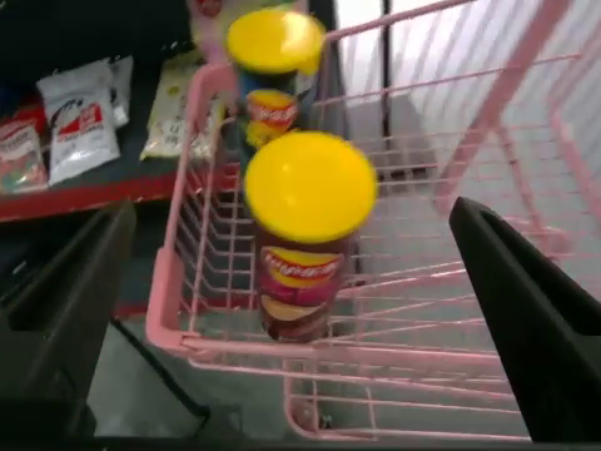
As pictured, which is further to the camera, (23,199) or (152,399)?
(152,399)

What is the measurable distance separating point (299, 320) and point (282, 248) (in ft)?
0.35

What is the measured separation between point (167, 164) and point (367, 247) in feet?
1.77

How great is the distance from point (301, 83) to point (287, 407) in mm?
665

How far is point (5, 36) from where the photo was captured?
71.7cm

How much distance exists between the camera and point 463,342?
0.89 metres

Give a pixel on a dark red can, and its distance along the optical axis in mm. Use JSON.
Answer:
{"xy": [304, 238], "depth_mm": 204}

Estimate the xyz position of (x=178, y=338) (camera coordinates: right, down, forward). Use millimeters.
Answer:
(-82, 77, 269)

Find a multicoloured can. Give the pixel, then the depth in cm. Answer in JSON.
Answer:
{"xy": [273, 75], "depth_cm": 28.4}

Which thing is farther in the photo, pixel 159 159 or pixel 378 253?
pixel 378 253

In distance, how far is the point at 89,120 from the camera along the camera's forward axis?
0.67 meters

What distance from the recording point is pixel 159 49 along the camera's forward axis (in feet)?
2.50

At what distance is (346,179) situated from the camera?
0.22m

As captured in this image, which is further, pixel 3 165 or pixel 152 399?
pixel 152 399

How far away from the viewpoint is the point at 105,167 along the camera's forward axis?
661 mm

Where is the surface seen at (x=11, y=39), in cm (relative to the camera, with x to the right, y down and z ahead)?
(-54.5, -35.2, 72.2)

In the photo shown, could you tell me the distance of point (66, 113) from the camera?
682 millimetres

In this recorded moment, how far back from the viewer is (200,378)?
95.8 cm

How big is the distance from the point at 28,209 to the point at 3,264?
535 mm
